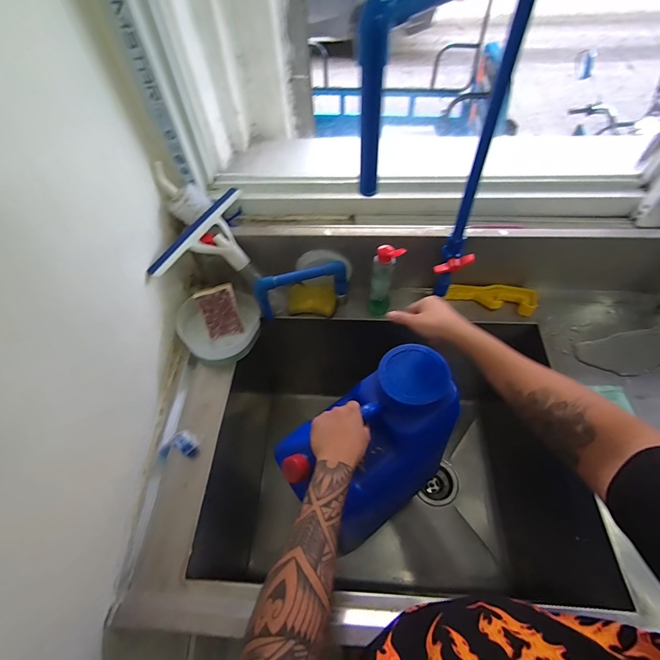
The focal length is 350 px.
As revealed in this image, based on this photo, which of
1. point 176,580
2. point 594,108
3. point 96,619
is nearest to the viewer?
point 96,619

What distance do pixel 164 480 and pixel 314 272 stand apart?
0.436 meters

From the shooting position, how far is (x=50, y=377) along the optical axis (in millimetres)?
420

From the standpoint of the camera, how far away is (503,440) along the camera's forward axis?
2.633 ft

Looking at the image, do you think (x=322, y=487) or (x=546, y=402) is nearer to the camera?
(x=546, y=402)

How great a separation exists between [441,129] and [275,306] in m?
1.763

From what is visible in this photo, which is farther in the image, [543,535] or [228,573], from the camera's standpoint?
[228,573]

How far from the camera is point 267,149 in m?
0.904

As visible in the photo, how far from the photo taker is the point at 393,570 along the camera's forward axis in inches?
31.11

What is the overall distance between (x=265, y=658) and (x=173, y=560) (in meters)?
0.252

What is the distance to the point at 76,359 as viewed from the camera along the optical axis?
1.514ft

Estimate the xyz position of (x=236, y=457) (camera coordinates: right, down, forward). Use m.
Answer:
(-0.228, 0.312, 0.869)

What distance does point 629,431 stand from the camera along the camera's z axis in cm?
34.5

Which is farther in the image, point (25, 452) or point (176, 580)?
point (176, 580)

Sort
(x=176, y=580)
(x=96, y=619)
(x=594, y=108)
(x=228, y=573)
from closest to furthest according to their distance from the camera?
(x=96, y=619) < (x=176, y=580) < (x=228, y=573) < (x=594, y=108)

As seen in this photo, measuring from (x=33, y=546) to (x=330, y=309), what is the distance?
545 mm

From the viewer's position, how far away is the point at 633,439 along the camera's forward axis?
339 millimetres

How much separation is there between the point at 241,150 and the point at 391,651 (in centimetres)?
97.0

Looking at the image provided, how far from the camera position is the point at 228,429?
2.886 feet

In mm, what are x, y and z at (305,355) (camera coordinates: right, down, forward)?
(-70, 72, 1015)

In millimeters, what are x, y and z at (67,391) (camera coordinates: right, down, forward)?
(-323, 76, 437)

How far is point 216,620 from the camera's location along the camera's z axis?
18.23 inches

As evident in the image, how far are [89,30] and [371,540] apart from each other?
1.058 m
